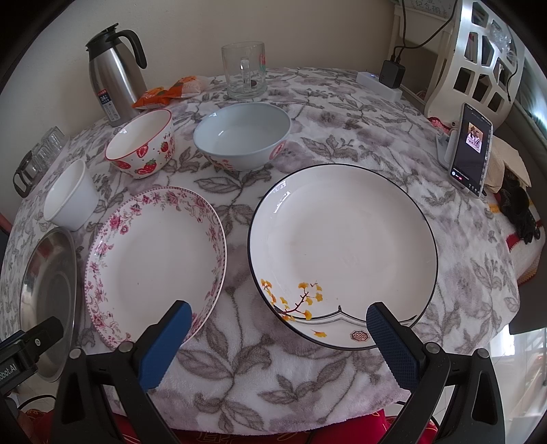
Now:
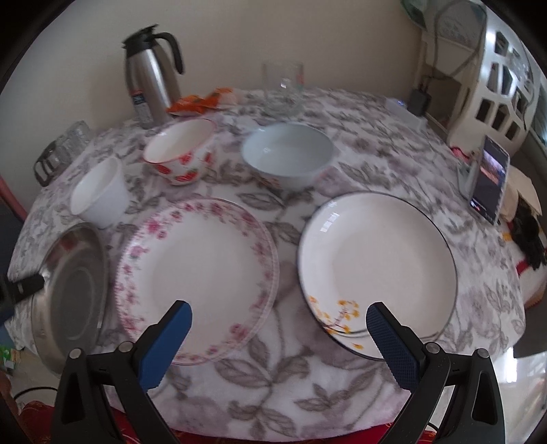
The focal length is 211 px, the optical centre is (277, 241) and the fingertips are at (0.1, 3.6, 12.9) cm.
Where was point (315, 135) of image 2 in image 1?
[270, 111]
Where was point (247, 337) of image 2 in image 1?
[201, 327]
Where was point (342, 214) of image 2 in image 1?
[298, 190]
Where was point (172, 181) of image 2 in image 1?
[133, 175]
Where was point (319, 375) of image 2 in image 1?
[283, 365]
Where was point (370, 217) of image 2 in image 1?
[331, 191]
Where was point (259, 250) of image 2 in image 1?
[212, 235]
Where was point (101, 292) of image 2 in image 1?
[74, 292]
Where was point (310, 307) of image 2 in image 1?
[263, 292]
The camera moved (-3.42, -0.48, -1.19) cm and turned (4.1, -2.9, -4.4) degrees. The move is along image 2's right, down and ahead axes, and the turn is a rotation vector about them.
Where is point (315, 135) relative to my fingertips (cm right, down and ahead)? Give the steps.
Same point in image 1: (270, 111)
Lens distortion: too large to triangulate
Estimated depth ≈ 25.5 cm
Right of the camera ≈ 5.1 cm
Down from the camera ≈ -14.2 cm
Offset = (right, down, depth) - fingertips = (5.1, -14.2, 25.5) - (0.1, 3.6, 12.9) = (5.0, -17.8, 12.6) cm
Between the fingers? no
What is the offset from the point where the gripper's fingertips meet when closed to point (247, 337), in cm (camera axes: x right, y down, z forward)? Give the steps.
Same point in image 1: (201, 327)
Lens distortion: too large to triangulate
Estimated depth ≈ 15.4 cm
Right of the camera ≈ -2.4 cm
Down from the camera ≈ 7.7 cm
Offset = (right, down, depth) - fingertips = (-2.4, 7.7, 15.4) - (0.1, 3.6, 12.9) = (-2.5, 4.1, 2.5) cm
Between the fingers? no
